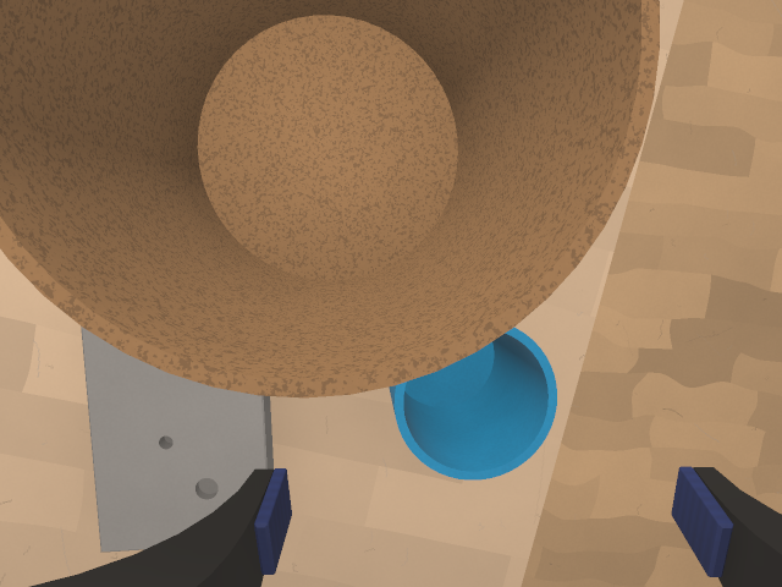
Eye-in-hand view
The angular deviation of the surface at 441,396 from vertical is 90 deg.
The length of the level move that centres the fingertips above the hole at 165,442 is 8 centimeters.
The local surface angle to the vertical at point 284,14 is 6 deg.
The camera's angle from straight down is 7 deg.
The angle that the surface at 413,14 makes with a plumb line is 5 deg.
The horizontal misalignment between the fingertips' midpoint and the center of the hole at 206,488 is 7 centimeters.
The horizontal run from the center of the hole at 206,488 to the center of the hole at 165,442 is 2 centimeters.
